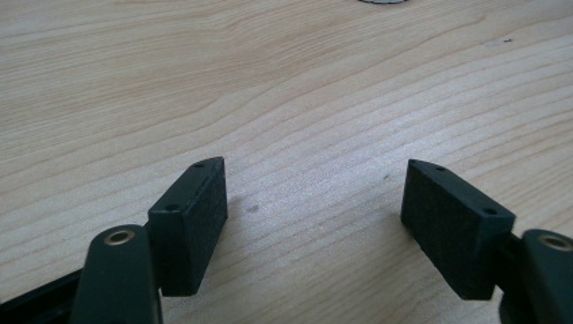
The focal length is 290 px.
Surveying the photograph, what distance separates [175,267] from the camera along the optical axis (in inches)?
3.04

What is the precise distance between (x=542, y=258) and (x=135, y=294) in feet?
0.270

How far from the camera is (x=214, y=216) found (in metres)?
0.098

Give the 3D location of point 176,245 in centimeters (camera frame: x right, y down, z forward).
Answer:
(-2.8, 2.1, 7.5)

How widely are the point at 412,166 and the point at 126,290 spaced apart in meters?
0.099

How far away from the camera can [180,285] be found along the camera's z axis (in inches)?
3.17

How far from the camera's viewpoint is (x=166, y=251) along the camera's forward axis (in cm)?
7.6

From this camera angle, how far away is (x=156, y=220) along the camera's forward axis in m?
0.074

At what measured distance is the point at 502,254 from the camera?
0.073 m

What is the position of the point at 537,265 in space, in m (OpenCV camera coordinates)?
(0.052, 0.021, 0.060)

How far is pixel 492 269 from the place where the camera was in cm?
7.6

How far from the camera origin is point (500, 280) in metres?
0.074

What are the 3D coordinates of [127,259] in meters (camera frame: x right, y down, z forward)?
(-0.034, 0.021, 0.062)

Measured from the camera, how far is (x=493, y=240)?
7.3 centimetres
